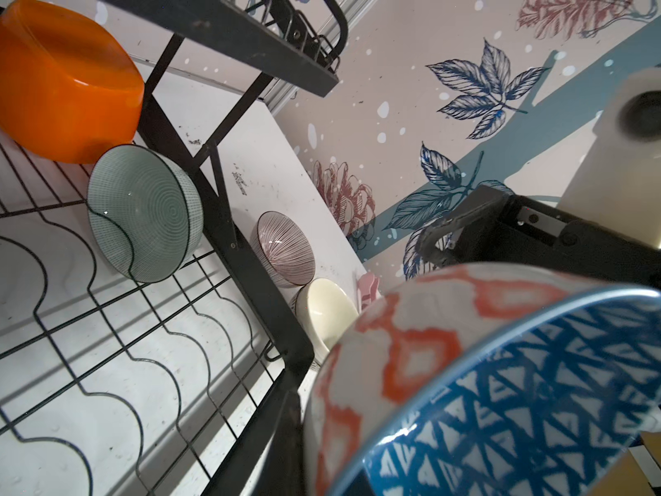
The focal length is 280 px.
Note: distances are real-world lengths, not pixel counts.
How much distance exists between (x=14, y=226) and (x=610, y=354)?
36.0 cm

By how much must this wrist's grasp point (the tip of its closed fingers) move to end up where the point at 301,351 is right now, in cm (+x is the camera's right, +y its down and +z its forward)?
(-2.8, 6.6, 23.9)

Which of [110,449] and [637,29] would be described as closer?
[110,449]

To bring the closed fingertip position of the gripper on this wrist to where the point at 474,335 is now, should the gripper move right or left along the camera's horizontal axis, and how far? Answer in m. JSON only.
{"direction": "right", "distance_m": 0.035}

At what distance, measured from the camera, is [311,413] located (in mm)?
70

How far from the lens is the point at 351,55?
2.282 ft

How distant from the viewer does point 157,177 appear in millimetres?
223

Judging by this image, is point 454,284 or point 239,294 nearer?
point 454,284

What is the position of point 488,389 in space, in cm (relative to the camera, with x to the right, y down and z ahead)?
(6.3, 5.4, 12.0)

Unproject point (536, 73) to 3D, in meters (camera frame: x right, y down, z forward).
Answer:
(0.407, -0.325, 0.580)

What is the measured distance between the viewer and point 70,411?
7.31 inches

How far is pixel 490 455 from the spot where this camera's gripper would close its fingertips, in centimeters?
8.3

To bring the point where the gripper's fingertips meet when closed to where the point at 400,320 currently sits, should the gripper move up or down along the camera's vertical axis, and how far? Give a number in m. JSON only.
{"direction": "up", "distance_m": 0.033}

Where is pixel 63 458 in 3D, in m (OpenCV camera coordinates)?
(-0.178, 0.130, 0.174)

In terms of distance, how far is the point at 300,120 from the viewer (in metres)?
0.786

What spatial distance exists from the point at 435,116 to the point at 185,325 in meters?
0.656

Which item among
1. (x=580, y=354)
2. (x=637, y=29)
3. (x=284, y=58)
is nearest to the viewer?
(x=580, y=354)

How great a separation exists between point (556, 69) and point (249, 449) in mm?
776

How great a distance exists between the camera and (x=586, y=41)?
0.544 meters

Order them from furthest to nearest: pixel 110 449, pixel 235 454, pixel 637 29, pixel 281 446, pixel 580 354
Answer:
pixel 637 29
pixel 235 454
pixel 110 449
pixel 580 354
pixel 281 446

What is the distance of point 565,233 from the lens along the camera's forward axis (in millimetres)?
179

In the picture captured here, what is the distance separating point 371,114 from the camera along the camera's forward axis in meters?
0.712

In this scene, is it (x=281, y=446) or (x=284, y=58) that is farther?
(x=284, y=58)

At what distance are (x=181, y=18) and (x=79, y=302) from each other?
0.759ft

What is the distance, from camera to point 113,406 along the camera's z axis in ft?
0.674

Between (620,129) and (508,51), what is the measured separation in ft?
1.881

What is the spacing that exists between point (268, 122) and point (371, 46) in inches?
11.89
